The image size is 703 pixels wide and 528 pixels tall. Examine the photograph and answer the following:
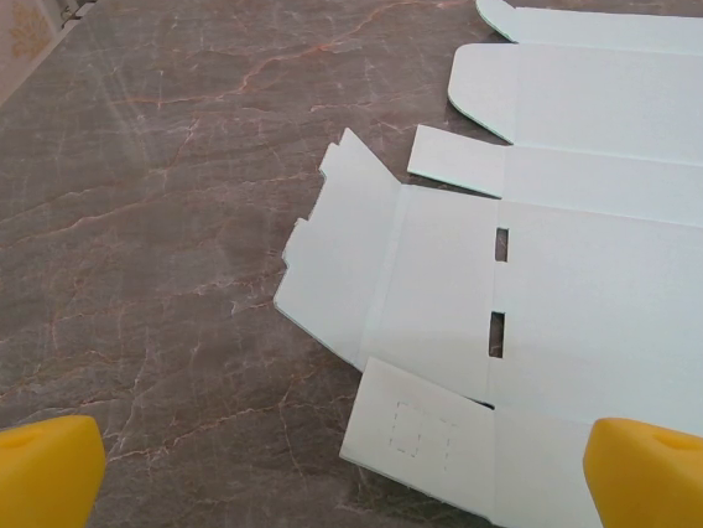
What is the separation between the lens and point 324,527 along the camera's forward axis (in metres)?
0.15

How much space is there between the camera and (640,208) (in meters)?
0.22

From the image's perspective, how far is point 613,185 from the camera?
0.751ft

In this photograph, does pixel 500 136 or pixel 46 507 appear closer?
pixel 46 507

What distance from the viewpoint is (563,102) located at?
269 mm

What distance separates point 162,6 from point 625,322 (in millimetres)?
375

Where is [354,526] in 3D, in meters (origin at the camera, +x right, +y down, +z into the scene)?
(0.001, 0.078, 0.146)

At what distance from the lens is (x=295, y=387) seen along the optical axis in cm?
17.3

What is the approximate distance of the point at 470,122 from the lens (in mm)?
263

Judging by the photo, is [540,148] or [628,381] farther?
[540,148]

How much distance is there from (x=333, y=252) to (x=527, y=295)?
0.262 feet

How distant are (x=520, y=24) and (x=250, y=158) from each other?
208mm

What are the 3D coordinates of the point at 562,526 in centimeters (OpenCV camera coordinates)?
(6.2, 7.7, 14.4)

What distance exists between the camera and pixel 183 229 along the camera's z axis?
8.70 inches

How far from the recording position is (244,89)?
0.29 m

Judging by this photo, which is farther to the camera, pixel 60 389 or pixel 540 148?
pixel 540 148

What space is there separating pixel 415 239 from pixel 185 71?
0.20 m

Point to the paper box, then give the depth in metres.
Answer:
(590, 284), 0.195 metres
